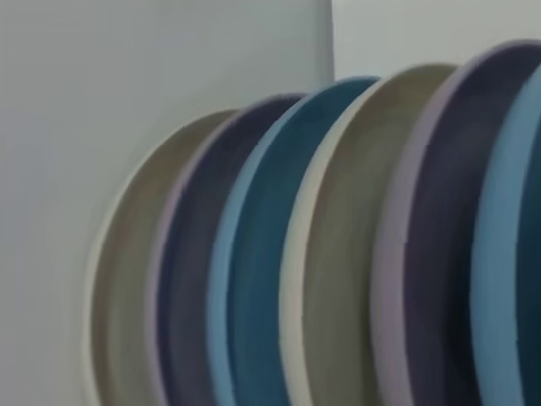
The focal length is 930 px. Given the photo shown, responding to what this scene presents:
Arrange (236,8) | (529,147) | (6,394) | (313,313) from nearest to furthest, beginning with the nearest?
1. (529,147)
2. (313,313)
3. (6,394)
4. (236,8)

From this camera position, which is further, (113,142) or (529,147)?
(113,142)

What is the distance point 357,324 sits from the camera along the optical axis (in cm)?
31.7

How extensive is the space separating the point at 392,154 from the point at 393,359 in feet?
0.294

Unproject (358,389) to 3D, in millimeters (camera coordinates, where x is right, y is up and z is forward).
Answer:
(30, -63, 313)

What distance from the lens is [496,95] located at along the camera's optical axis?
32.1 cm

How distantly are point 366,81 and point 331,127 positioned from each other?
0.113 ft

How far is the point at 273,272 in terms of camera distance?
332 millimetres

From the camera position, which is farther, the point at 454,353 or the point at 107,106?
the point at 107,106

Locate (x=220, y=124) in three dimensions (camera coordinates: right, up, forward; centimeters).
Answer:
(-2.3, 3.6, 42.7)

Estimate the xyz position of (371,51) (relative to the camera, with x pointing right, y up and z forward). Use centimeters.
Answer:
(5.6, 8.4, 51.8)

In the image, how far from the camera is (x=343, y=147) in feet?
1.086

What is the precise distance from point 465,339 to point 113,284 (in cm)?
15.4

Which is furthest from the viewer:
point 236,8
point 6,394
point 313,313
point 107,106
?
point 236,8

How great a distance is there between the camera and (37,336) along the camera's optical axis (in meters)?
0.369

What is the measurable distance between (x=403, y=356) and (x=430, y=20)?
266 millimetres

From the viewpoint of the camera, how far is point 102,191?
15.71 inches

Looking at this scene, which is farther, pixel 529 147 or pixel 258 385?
pixel 258 385

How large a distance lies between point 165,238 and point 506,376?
14.7cm

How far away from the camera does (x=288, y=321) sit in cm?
30.9

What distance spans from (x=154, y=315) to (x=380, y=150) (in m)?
0.103

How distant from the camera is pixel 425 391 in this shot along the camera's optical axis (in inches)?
10.96

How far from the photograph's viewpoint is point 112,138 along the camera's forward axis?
40.5 cm
